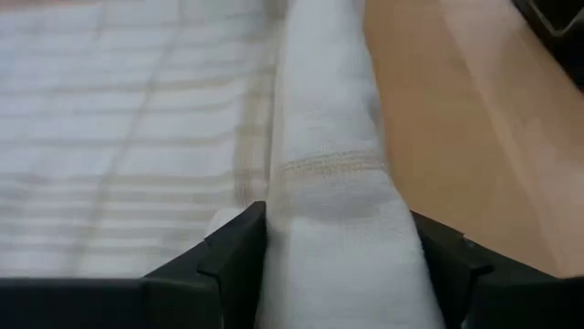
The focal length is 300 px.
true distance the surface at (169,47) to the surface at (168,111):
2.2in
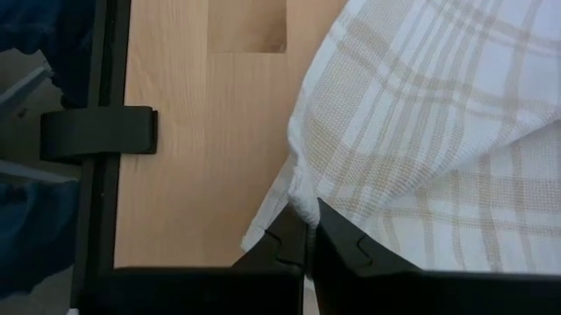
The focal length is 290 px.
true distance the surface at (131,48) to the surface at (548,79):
9.5in
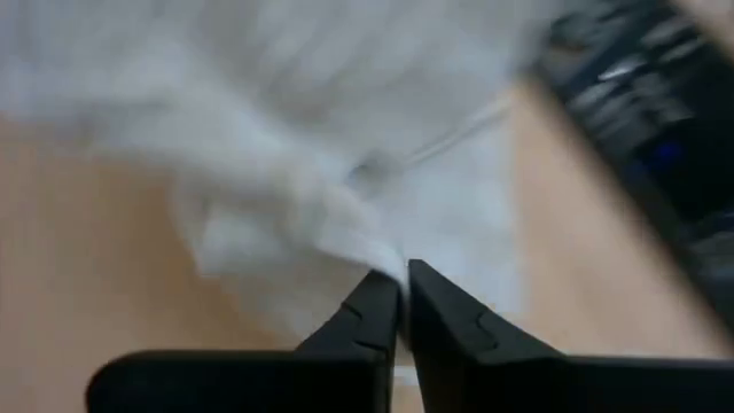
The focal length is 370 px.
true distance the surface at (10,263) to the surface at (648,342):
16.7in
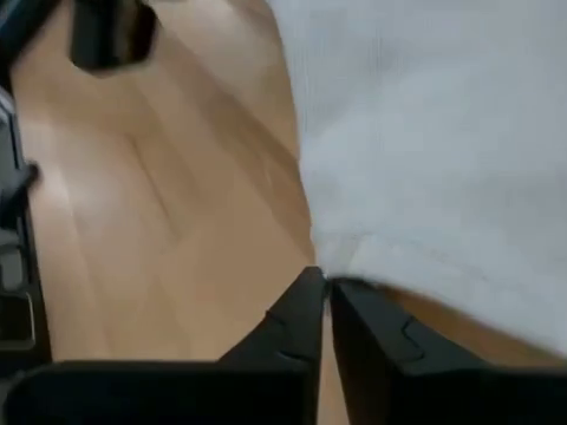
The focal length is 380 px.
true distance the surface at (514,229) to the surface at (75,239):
10.1in
